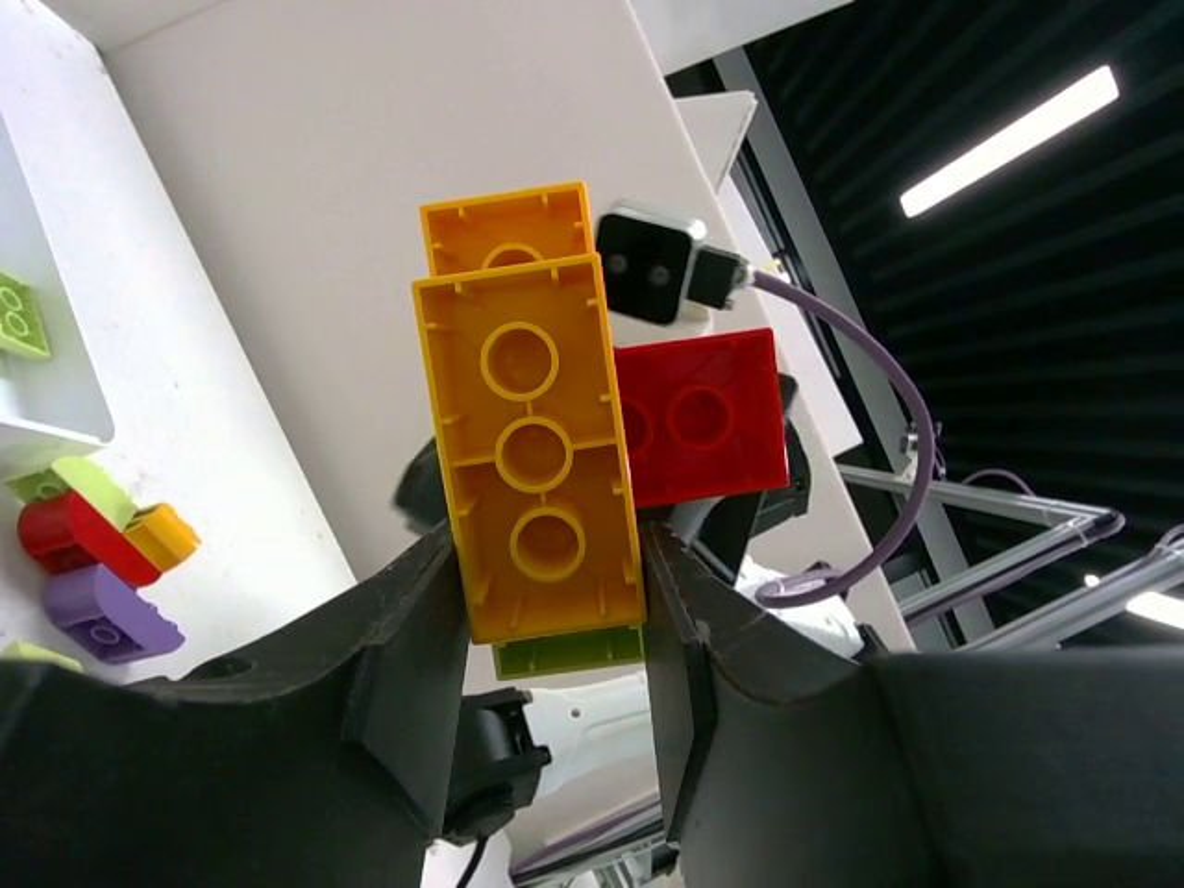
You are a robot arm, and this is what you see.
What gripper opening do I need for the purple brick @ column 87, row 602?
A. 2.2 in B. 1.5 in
B.
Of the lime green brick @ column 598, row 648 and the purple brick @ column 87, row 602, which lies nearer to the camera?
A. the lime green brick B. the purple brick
A.
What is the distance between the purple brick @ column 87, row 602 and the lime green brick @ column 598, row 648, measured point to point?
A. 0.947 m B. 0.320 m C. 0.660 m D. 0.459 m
B.
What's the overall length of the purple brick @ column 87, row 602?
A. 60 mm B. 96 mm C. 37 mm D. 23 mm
A.
